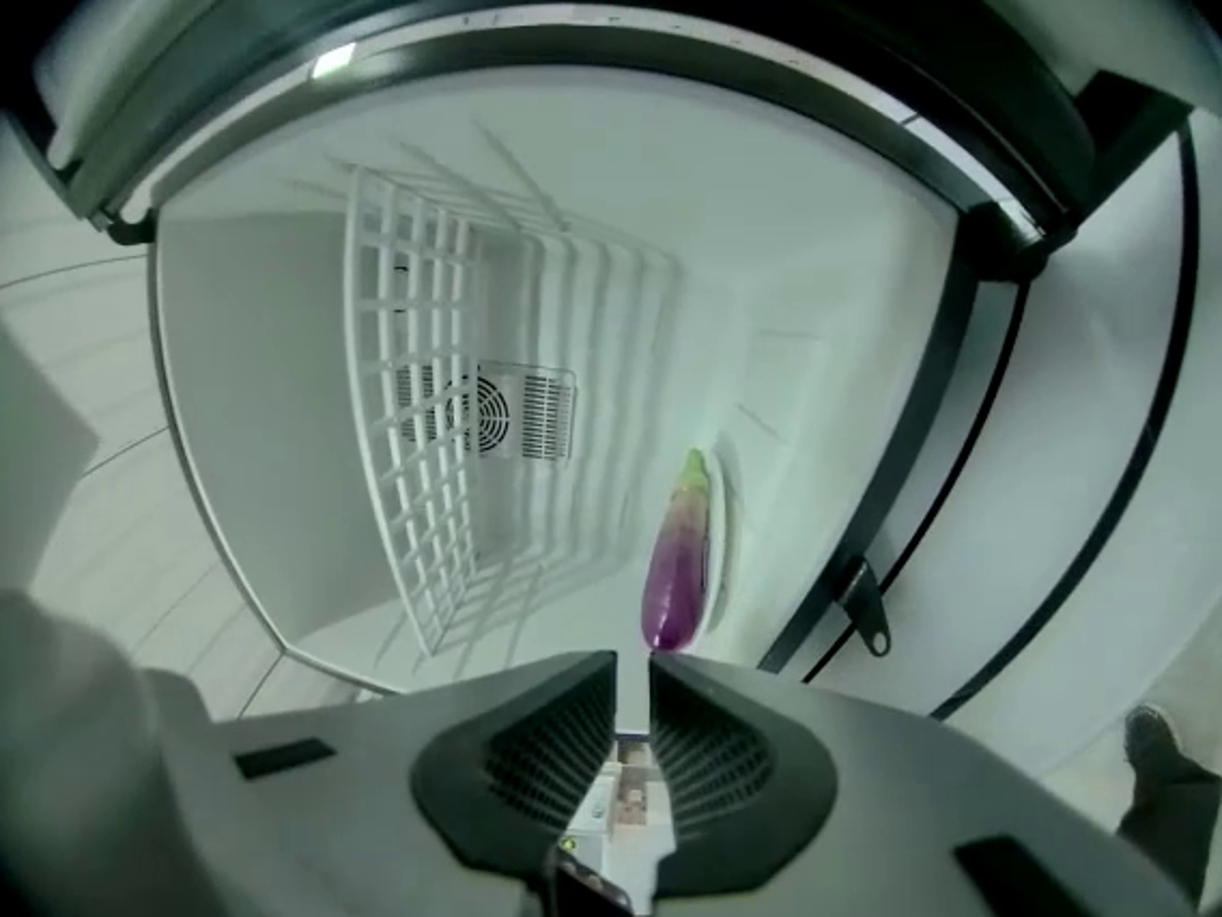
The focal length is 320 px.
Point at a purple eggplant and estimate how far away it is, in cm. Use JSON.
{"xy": [678, 562], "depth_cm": 29.0}
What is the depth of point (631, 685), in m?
0.316
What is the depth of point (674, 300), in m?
0.313
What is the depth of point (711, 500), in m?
0.320
